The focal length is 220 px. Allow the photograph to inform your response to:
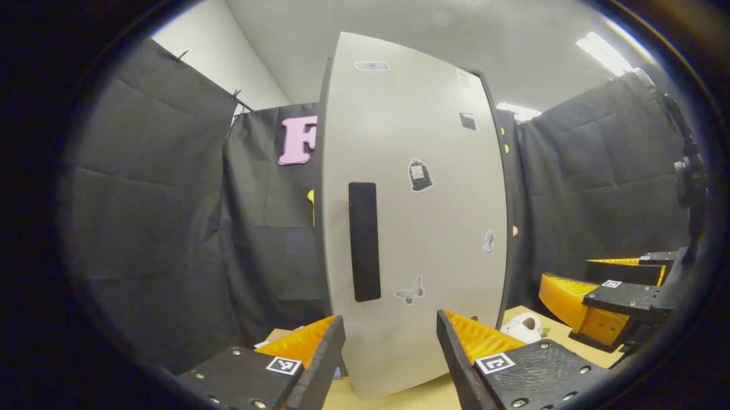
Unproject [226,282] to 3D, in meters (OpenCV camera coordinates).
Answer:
(-0.657, 0.408, 0.790)

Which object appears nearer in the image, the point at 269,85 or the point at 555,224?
the point at 555,224

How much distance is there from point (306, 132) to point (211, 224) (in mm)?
706

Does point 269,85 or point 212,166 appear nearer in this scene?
point 212,166

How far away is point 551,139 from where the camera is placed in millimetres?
914

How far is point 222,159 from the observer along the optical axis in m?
0.923

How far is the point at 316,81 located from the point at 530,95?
9.153ft

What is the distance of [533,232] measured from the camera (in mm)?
897

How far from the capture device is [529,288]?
786mm

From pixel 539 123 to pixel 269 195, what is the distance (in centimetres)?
171.1

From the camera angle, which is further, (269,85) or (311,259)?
(269,85)

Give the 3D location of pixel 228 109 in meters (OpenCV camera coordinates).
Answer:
(-0.831, -0.634, 0.959)

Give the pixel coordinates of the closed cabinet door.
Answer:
(419,228)

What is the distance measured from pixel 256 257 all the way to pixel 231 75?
1.710 metres

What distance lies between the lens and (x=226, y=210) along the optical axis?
2.902 ft

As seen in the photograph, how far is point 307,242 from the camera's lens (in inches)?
35.07

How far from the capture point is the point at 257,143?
1008mm

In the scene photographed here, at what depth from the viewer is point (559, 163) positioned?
87.9 centimetres
